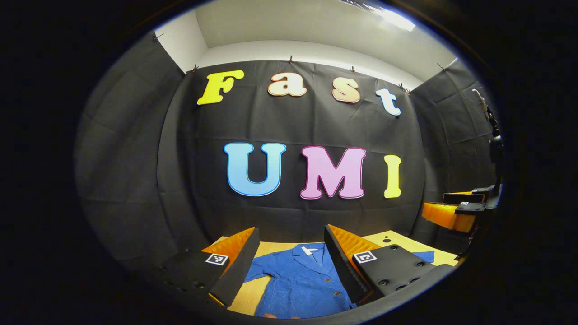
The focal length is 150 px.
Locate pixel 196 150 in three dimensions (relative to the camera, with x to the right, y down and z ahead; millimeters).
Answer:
(-553, -104, 737)

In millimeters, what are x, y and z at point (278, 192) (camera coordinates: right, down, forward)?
(-49, 153, 715)

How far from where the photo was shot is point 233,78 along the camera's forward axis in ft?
2.359

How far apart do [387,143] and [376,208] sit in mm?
439

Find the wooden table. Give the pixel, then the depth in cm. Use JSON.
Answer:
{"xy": [398, 241], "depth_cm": 53.4}

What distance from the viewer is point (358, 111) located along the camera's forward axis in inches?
27.85

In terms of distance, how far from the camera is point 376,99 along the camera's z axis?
2.301ft

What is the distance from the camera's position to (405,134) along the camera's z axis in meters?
0.664

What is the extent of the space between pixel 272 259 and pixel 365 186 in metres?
0.627

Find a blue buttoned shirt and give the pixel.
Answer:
(300, 281)

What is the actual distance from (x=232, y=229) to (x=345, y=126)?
0.924 meters

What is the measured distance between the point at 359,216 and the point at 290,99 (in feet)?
2.767

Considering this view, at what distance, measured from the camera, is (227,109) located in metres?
0.721

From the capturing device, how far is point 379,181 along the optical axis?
0.693m

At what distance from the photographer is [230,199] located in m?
0.729

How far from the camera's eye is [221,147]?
0.726 meters
